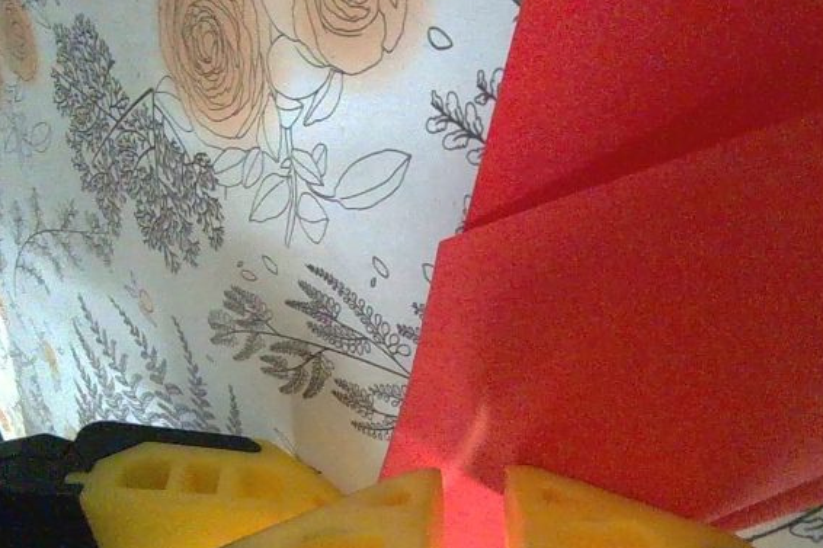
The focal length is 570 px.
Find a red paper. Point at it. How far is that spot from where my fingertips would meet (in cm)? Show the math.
Where the fingertips would meet: pixel (475, 494), depth ≈ 9.3 cm
Red paper: pixel (691, 336), depth ≈ 6.6 cm
Ahead = object depth − fingertip depth = 6.6 − 9.3 = -2.7 cm
Right of the fingertips ≈ 2.5 cm
Down from the fingertips ≈ -2.9 cm
Total distance = √(ahead² + right² + down²) = √((-2.7)² + 2.5² + (-2.9)²) = 4.7 cm
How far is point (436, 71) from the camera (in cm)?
8.3
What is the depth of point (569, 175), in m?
0.07
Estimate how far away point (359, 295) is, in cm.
10.9
